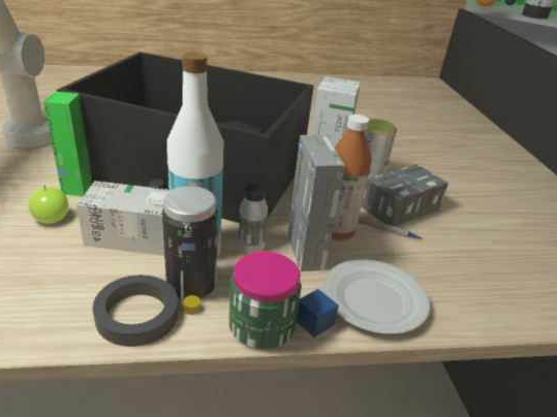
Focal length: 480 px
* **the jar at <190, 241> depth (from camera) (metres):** 0.60
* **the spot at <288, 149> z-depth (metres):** 0.87
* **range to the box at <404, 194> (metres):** 0.84
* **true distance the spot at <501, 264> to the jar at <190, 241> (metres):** 0.51
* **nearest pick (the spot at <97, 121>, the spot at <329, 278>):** spot at <329, 278>
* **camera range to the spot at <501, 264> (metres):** 0.80
